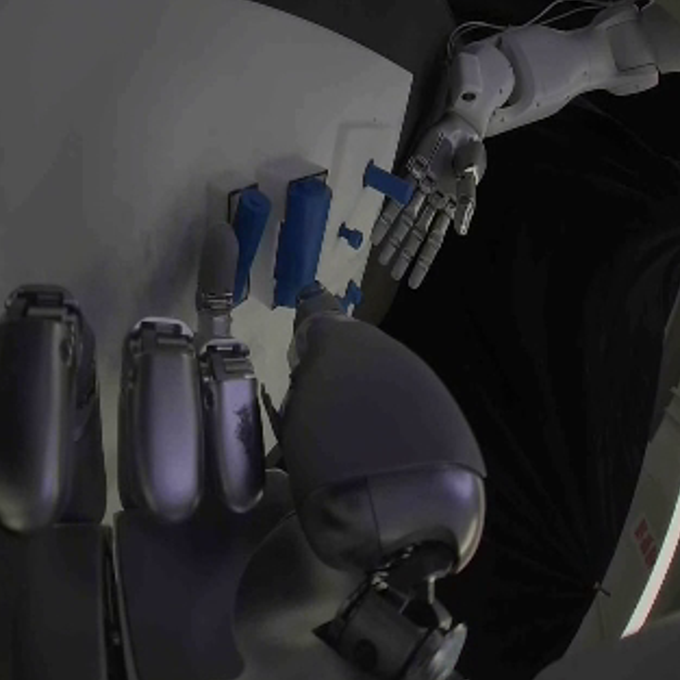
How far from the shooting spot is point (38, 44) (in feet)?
0.10

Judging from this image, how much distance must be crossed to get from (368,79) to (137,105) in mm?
195

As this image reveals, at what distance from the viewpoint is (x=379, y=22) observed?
0.18 meters

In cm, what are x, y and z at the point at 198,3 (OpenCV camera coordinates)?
(-4.6, -10.1, 7.0)

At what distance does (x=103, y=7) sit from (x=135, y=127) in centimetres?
3.6

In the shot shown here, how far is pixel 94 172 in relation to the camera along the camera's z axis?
6.6 centimetres

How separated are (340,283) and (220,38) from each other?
0.818 feet

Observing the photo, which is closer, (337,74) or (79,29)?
(79,29)

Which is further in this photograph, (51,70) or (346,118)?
(346,118)

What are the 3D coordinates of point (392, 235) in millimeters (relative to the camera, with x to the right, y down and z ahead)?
(74, -111, 391)

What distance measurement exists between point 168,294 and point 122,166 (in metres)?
0.06

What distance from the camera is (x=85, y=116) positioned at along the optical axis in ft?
0.18

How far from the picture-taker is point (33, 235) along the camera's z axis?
2.11 inches

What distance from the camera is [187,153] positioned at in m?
0.10

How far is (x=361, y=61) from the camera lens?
18.5 centimetres

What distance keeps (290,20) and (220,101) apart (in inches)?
2.26

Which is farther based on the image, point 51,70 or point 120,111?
point 120,111

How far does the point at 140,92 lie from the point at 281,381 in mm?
256

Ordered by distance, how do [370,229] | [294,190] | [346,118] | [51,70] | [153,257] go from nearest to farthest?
1. [51,70]
2. [153,257]
3. [294,190]
4. [346,118]
5. [370,229]

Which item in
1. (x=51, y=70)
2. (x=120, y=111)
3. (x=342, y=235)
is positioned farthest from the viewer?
(x=342, y=235)

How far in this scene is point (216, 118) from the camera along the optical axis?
10.2 centimetres

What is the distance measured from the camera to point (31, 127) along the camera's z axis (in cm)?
4.1

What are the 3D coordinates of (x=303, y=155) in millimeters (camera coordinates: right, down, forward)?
(-20, -92, 167)
